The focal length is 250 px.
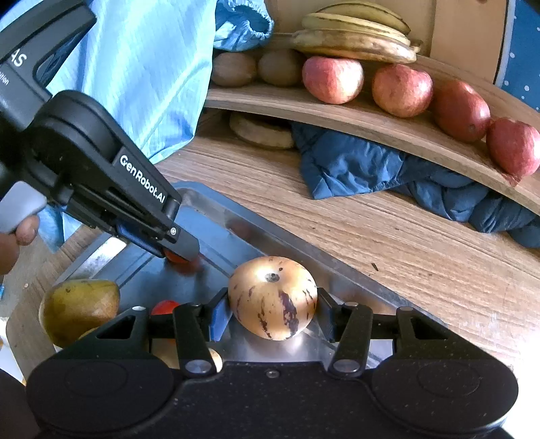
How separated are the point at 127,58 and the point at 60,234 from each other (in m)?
0.25

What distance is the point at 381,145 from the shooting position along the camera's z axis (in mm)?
213

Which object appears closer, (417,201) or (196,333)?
(196,333)

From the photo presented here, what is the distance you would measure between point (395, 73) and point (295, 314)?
229mm

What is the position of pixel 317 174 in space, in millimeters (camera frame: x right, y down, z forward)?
(44, -59, 243)

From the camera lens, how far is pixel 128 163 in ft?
0.28

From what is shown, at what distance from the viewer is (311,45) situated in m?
0.20

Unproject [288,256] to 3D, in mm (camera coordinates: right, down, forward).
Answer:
(12, 17, 190)

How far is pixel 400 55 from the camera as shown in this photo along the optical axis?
169 mm

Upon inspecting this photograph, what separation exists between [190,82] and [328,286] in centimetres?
25.5

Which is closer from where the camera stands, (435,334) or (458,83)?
(435,334)

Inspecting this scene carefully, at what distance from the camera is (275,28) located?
0.26 meters

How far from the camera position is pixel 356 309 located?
0.292 ft

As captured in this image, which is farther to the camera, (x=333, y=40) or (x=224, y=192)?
(x=224, y=192)

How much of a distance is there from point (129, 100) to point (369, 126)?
256mm

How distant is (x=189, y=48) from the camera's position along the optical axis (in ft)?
0.71

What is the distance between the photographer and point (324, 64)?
0.649 ft
